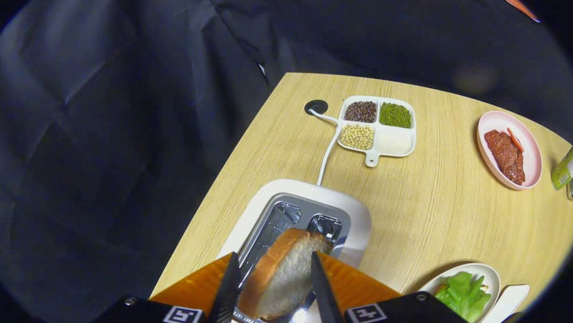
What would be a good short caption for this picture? A robotic gripper handles bread at a toaster on a wooden table set with food.
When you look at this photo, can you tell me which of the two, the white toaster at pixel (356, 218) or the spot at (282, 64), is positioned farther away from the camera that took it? The spot at (282, 64)
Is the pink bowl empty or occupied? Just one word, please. Occupied
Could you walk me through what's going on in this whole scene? A gripper with orange and black fingers is over a toaster, with a slice of bread between its fingers. Around it on a light wooden table are a divided white tray of small beans or grains, a pink bowl of reddish food and a white dish of leafy greens. Dark fabric surrounds the table.
